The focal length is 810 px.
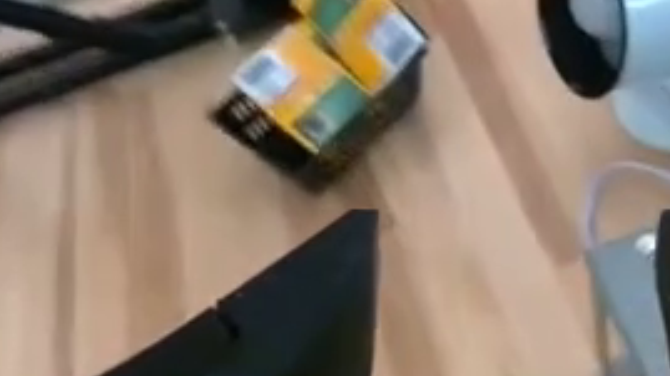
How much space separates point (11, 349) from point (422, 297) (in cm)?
32.0

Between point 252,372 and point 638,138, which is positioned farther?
point 638,138

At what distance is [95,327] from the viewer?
0.655m

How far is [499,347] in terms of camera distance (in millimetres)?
543

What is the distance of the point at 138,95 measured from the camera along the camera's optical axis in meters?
0.804

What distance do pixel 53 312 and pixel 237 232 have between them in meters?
0.153

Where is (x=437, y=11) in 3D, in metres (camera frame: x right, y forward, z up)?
(0.097, 0.752, 0.167)

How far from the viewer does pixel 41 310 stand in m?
0.682

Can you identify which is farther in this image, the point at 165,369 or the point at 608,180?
the point at 608,180

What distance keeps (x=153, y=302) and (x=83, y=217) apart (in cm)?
12.3

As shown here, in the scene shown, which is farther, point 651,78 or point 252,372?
point 651,78

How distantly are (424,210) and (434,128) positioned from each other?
3.21 inches

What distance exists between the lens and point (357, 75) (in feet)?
2.194

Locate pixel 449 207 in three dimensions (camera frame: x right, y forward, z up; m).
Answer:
(0.089, 0.618, -0.015)

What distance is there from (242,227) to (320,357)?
0.596 m

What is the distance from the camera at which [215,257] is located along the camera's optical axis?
66.1 centimetres

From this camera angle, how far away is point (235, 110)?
682mm

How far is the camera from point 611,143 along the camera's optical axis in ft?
1.992

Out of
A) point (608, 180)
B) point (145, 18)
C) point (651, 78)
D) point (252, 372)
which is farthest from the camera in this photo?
point (145, 18)

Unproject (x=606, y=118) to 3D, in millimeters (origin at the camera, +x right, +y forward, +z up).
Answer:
(216, 621, 55)

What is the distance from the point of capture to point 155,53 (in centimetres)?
82.2

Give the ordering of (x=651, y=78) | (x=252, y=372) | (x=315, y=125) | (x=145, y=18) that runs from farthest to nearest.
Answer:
(x=145, y=18) → (x=315, y=125) → (x=651, y=78) → (x=252, y=372)

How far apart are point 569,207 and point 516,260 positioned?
0.187 feet
